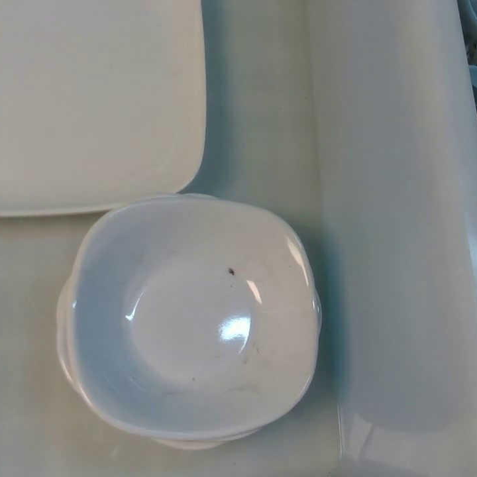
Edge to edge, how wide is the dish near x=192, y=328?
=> It measures about 5 inches.
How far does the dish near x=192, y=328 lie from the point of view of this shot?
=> Looks like 13 inches.
